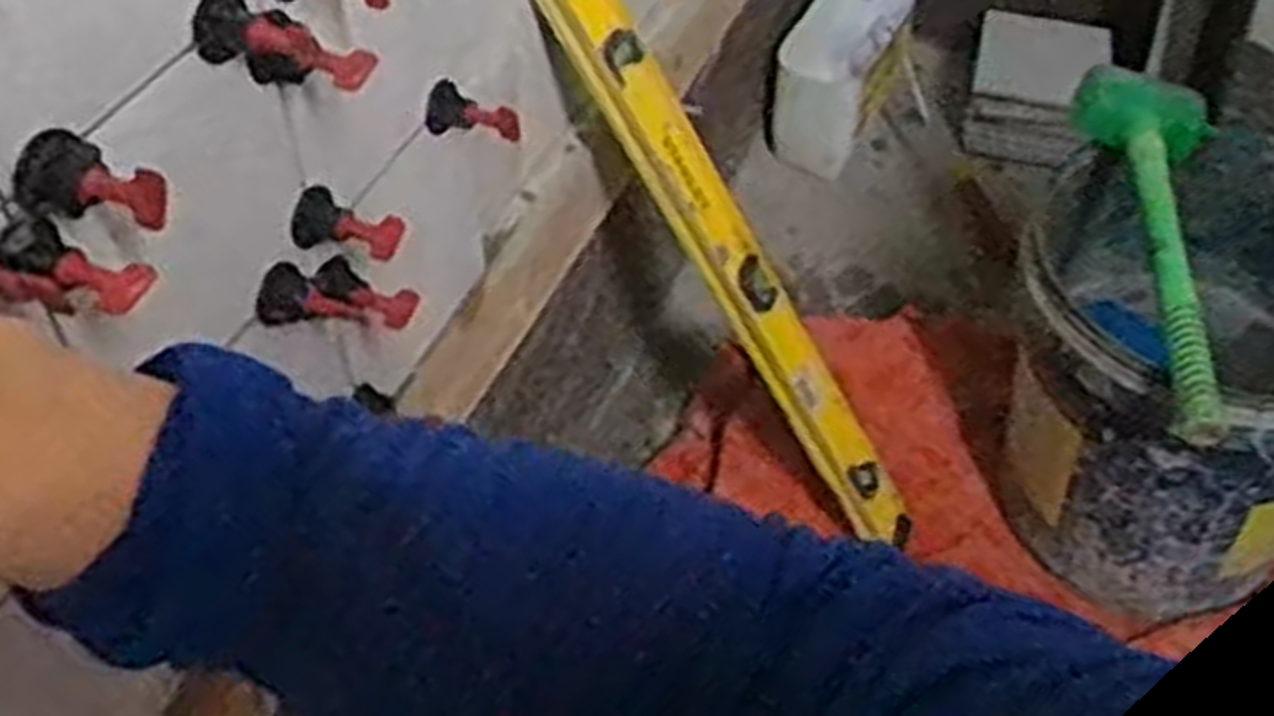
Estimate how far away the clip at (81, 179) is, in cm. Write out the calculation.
Endpoints: (14, 166), (169, 200)
True size ≈ 5.7 cm
Apparent size = √((169 − 14)² + (200 − 166)²) = 159 px
Focal length ≈ 1390 px
Depth = focal length × true size / apparent size = 1390 × 5.7 / 159 = 49.8 cm
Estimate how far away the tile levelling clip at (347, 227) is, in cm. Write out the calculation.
Endpoints: (293, 209), (397, 251)
True size ≈ 5.5 cm
Apparent size = √((397 − 293)² + (251 − 209)²) = 112 px
Depth = focal length × true size / apparent size = 1390 × 5.5 / 112 = 68.3 cm
